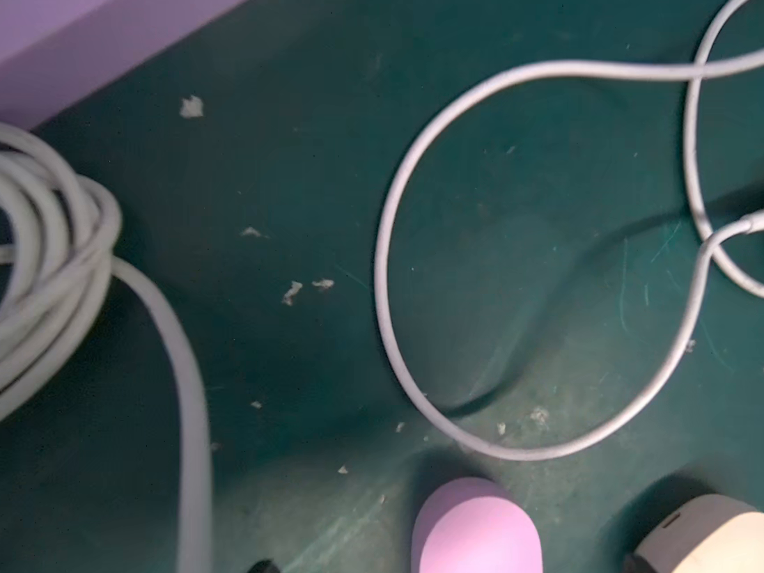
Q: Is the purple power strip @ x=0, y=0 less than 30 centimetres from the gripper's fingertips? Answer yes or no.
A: Yes
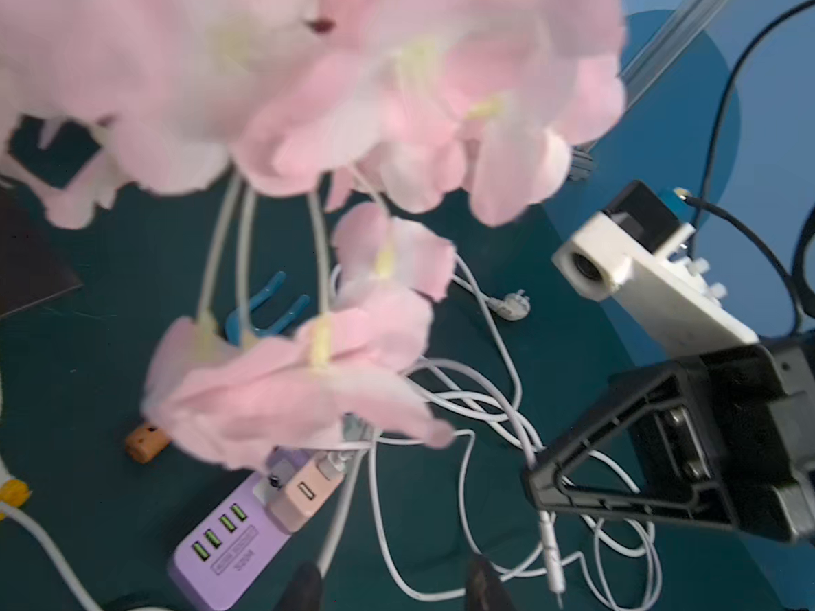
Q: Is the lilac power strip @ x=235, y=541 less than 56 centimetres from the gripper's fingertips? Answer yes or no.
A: Yes
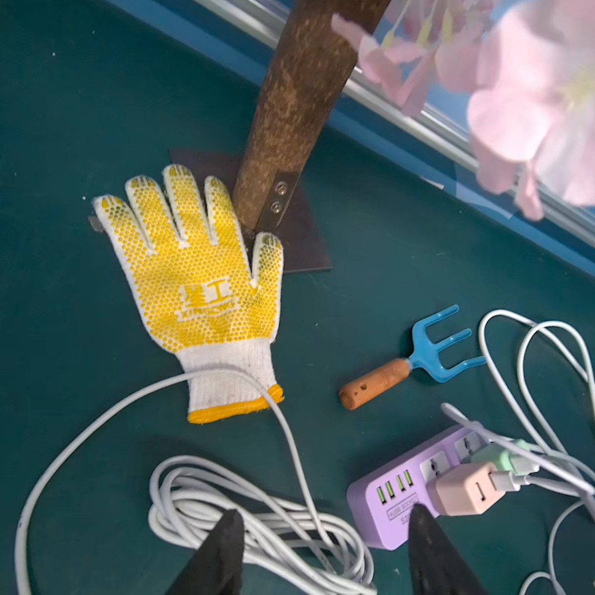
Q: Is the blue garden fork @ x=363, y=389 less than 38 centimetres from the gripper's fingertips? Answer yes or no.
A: Yes
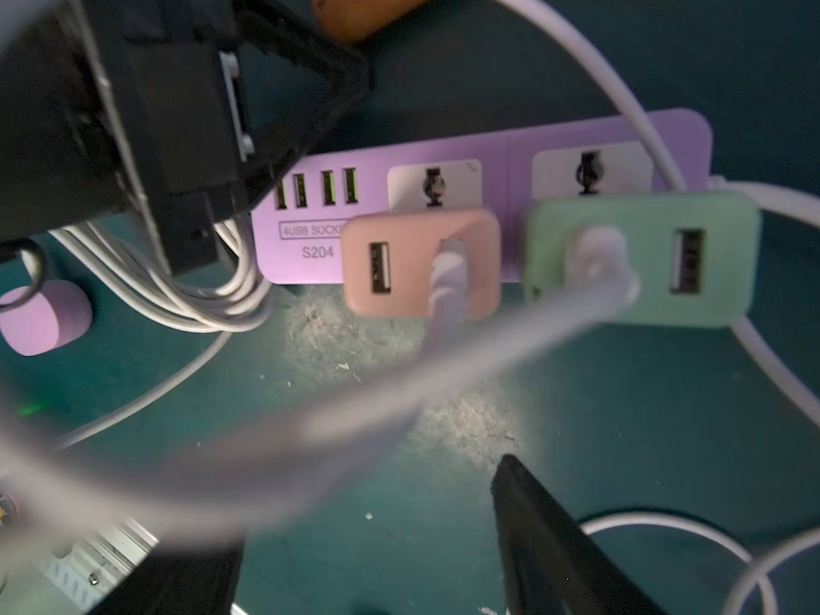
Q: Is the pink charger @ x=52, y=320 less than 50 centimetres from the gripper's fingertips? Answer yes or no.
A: Yes
